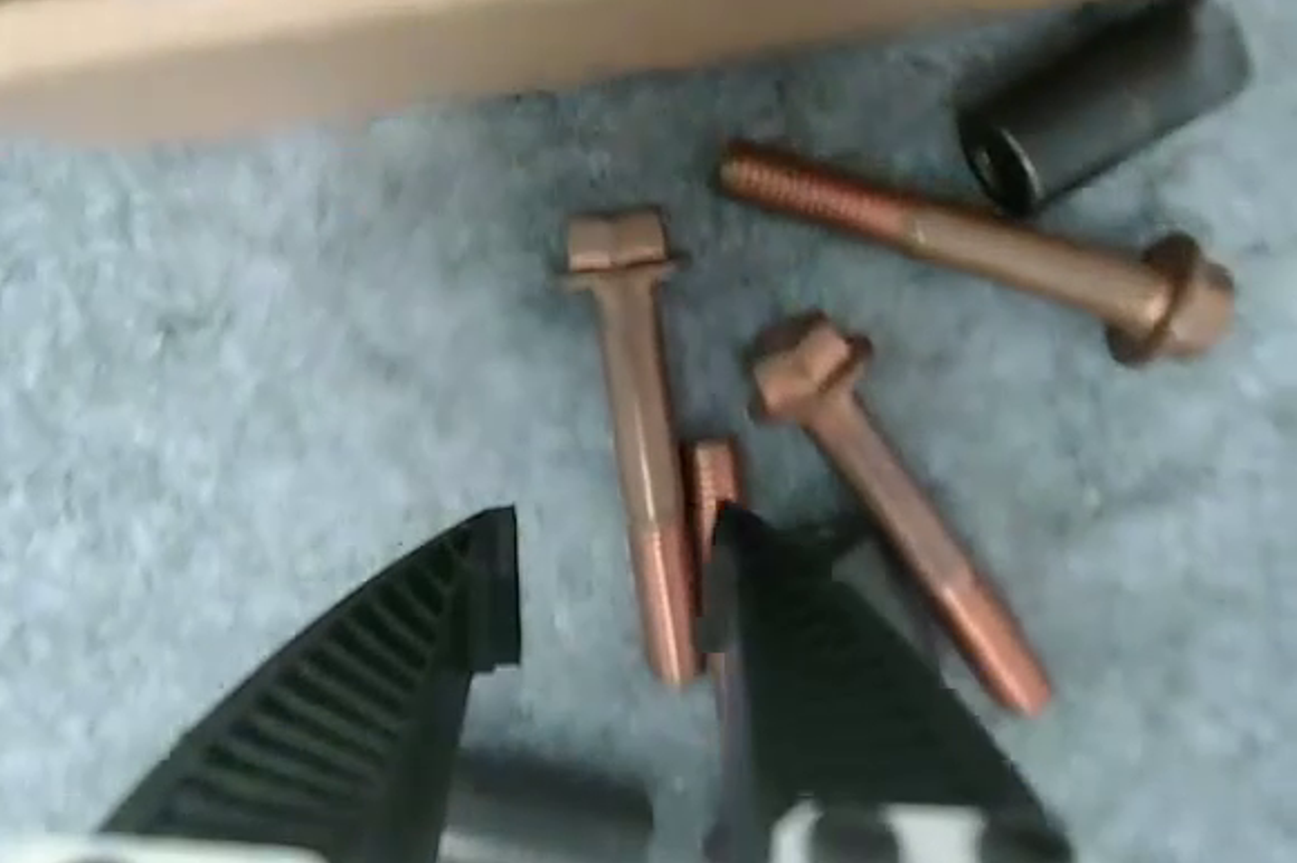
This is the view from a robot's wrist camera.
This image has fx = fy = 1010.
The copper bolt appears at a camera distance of 6 inches.
